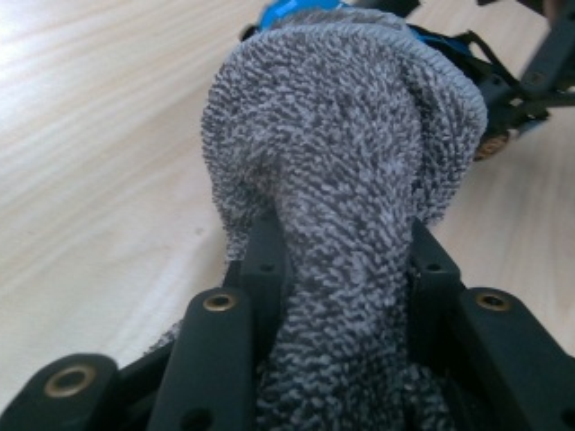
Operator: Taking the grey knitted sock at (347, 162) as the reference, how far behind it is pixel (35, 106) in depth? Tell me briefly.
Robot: 0.098 metres.
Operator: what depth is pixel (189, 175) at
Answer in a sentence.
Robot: Its depth is about 0.180 metres.
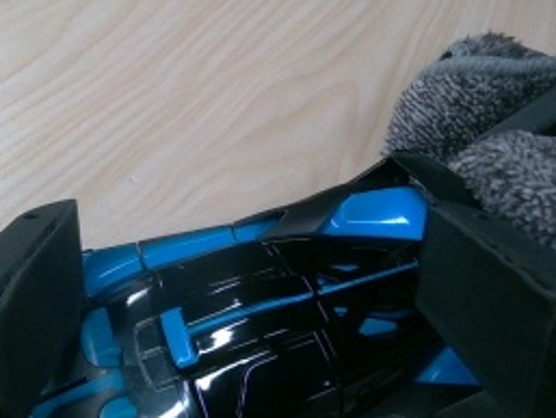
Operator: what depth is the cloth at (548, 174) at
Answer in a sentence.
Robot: Its depth is about 0.119 metres.
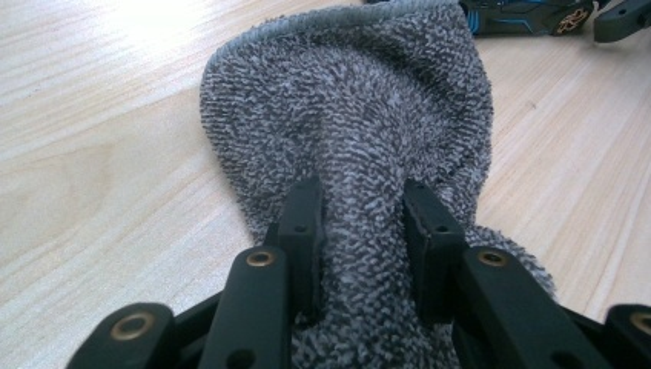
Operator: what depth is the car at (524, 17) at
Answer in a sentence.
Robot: Its depth is about 0.193 metres.
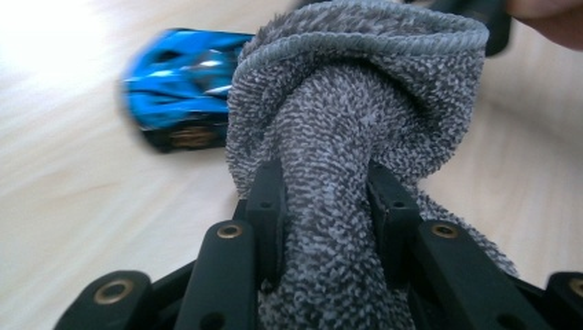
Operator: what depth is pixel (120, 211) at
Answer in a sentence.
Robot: Its depth is about 0.134 metres.
